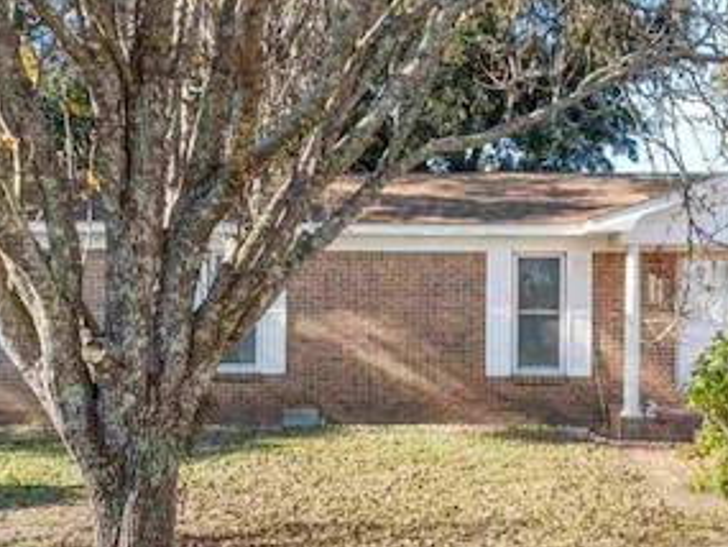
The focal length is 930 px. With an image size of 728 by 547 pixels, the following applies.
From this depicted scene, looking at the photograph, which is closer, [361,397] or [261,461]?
[261,461]

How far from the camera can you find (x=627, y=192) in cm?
1442

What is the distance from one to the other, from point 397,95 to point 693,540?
410cm

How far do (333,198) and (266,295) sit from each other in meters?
9.01

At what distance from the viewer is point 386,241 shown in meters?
12.6

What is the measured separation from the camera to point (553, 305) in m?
12.7

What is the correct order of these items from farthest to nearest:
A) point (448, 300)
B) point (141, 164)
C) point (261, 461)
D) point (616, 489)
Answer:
point (448, 300) → point (261, 461) → point (616, 489) → point (141, 164)

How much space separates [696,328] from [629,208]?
7.32 ft

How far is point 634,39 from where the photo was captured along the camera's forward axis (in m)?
6.27

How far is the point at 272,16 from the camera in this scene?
546 centimetres

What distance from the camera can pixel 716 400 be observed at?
6.18 metres

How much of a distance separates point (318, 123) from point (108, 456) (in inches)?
68.5

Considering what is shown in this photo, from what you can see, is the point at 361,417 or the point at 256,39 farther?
the point at 361,417

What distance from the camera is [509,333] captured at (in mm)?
12552

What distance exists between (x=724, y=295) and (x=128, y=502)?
10039 millimetres

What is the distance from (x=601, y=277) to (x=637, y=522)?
19.5ft

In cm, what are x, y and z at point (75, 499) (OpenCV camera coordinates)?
(-239, 192, 837)

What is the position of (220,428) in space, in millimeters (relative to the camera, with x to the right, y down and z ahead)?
(-1797, 2003, 12506)

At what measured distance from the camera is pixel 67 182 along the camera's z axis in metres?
4.28

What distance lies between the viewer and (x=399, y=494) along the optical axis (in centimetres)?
831

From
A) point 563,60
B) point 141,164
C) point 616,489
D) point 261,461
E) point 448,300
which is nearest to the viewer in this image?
point 141,164

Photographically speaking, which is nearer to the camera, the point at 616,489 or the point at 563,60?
the point at 563,60

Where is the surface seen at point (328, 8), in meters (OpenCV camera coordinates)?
(-0.19, -1.52, 5.47)
